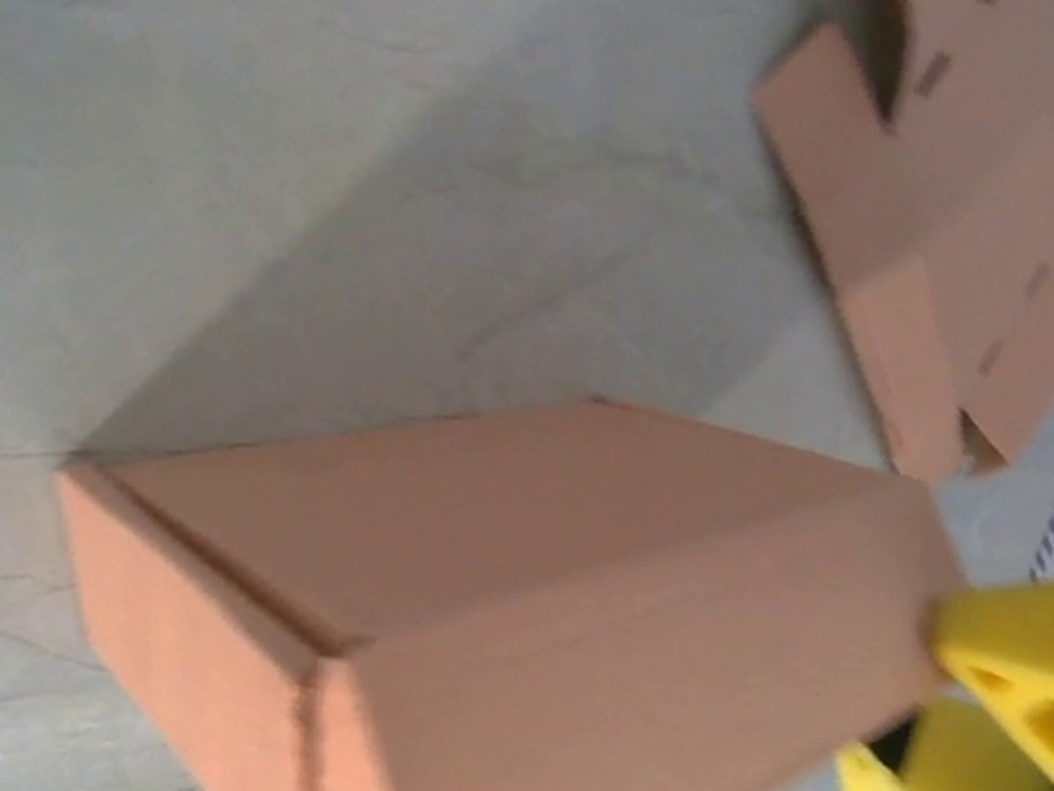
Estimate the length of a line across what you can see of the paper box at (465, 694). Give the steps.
True size ≈ 14.2 cm
Endpoints: (163, 731), (925, 639)
Apparent size = √((925 − 163)² + (731 − 639)²) = 768 px
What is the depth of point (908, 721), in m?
0.20
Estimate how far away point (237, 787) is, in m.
0.13
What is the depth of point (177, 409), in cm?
18.8
